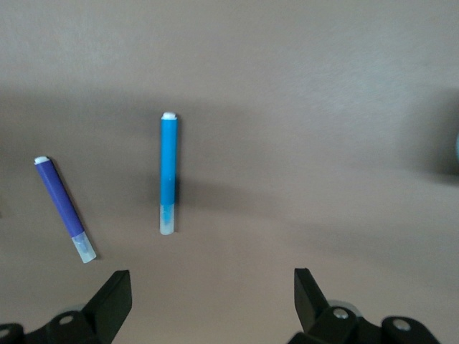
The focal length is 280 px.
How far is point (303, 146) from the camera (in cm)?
28.4
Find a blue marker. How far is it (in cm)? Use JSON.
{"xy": [45, 168], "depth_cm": 30.5}
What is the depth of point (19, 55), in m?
0.288
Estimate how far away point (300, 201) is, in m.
0.299
